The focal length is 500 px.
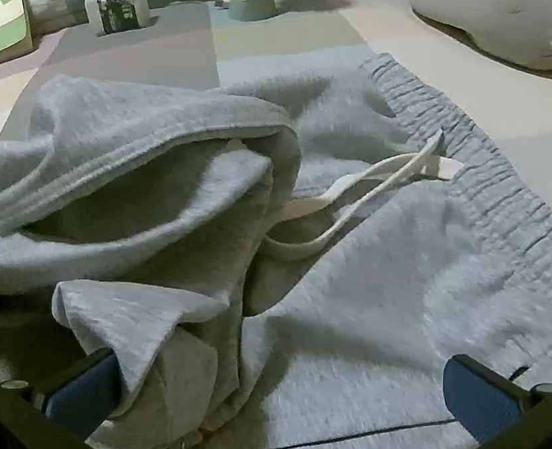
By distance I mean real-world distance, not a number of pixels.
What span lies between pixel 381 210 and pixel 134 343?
0.162 m

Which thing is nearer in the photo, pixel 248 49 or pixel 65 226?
pixel 65 226

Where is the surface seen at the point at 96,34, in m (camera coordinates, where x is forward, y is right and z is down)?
(0.661, -0.263, -0.280)

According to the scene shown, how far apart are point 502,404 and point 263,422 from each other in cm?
11.8

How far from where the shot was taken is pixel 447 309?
0.730 ft

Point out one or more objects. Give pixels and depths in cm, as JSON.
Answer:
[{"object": "small box", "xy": [119, 8], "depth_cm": 63.7}, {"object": "white drawstring", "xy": [387, 179], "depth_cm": 28.2}]

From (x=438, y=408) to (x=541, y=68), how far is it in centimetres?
40.9

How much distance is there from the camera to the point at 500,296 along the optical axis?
8.44 inches

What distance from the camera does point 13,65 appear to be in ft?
2.086

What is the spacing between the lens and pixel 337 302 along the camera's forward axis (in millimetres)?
205

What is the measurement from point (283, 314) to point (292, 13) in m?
0.555

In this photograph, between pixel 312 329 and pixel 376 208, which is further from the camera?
pixel 376 208

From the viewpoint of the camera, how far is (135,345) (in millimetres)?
124

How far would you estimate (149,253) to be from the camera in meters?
0.175

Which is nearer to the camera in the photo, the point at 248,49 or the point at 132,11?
the point at 248,49

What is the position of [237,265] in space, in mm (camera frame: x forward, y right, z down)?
(195, -15, 16)

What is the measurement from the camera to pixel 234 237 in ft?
0.641

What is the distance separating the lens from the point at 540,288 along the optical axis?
0.683ft
